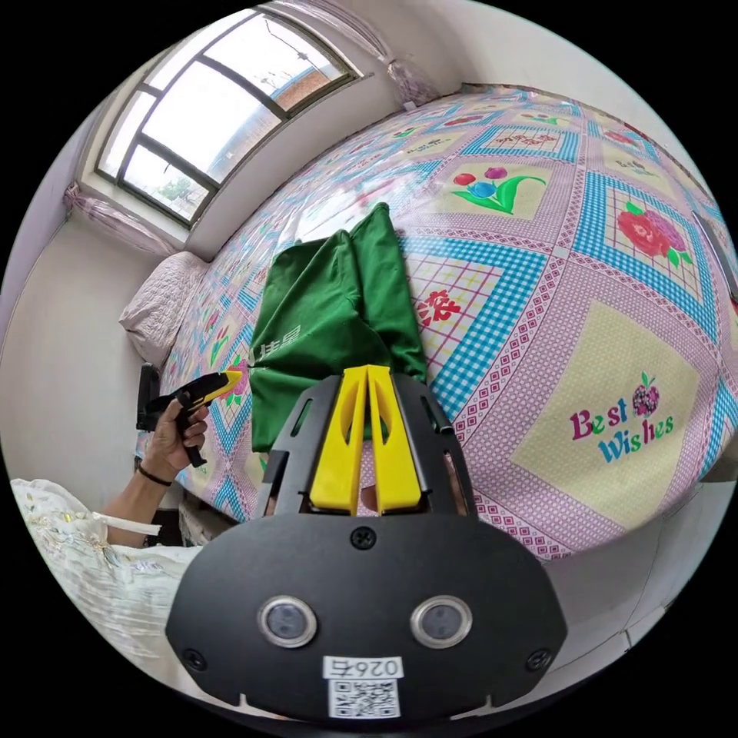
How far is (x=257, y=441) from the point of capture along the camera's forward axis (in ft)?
1.127

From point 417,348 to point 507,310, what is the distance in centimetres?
11.5

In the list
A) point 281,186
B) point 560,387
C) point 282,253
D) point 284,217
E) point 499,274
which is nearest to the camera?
point 560,387

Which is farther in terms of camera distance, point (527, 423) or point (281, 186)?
point (281, 186)

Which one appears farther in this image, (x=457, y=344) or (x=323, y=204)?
(x=323, y=204)

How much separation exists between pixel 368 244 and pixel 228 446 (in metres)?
0.539

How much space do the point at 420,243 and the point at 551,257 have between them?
0.201 metres

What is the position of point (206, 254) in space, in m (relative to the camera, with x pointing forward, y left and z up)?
(1.872, 1.942, 1.390)

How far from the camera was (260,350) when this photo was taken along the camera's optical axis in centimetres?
39.9

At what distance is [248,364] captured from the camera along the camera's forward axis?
1.356 feet

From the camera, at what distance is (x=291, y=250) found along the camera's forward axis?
1.438 feet

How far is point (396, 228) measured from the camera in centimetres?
36.1

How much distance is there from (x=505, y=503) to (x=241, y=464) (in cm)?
47.6

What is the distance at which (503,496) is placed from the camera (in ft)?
0.537

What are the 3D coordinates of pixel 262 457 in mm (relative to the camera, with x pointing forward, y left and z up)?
(361, 207, -159)

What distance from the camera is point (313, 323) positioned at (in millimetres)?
342

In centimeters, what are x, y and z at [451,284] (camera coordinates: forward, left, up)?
(25.8, -10.4, 11.6)

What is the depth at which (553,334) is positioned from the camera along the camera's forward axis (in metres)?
0.177

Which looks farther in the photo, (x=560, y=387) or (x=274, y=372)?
(x=274, y=372)

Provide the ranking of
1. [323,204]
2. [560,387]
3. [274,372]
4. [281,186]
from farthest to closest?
[281,186] → [323,204] → [274,372] → [560,387]

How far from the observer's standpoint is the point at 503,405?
18.8 centimetres

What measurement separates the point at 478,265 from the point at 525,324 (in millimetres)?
105

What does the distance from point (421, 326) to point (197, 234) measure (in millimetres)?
2799
